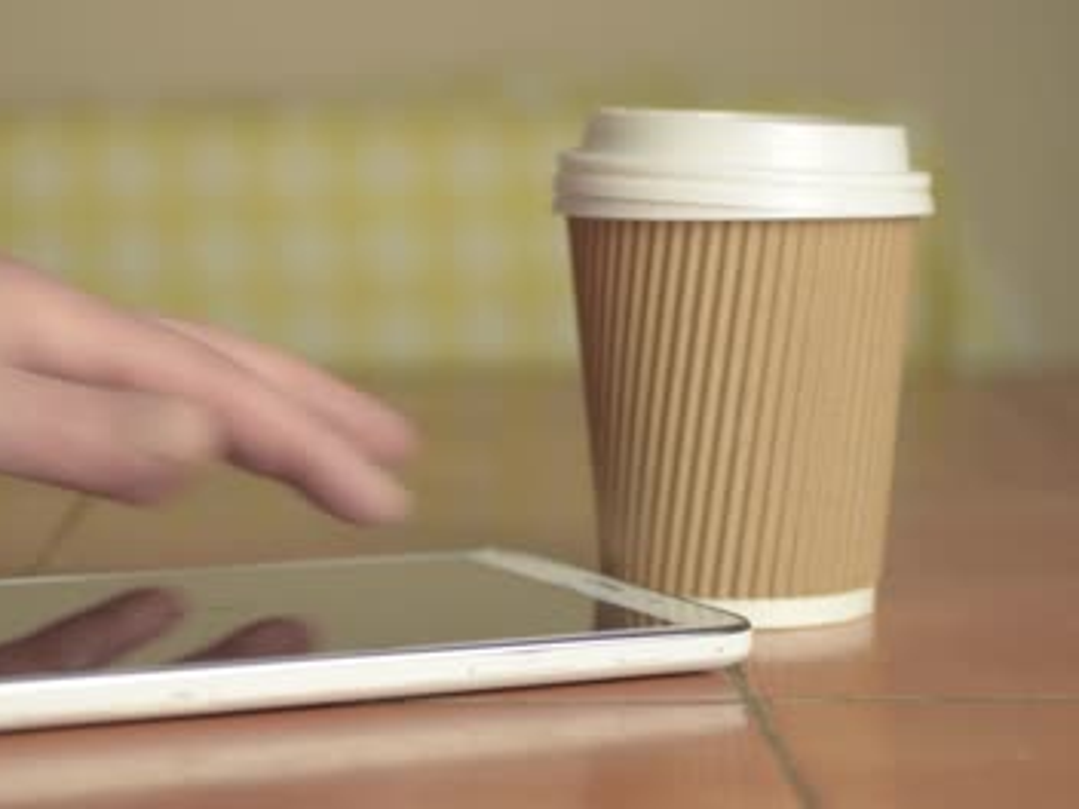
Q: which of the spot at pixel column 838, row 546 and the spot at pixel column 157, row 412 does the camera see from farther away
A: The spot at pixel column 838, row 546
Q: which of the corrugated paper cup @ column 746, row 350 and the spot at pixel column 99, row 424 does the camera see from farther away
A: The corrugated paper cup @ column 746, row 350
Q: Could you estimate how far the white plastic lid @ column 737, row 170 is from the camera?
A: Approximately 853 mm
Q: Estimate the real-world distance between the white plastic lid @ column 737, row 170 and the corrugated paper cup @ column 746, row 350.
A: Approximately 47 mm
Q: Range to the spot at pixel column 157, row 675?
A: Approximately 754 mm
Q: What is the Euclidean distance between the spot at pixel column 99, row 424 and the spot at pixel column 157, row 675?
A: Approximately 53 mm
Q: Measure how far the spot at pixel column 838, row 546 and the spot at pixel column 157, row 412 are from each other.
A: Approximately 203 mm
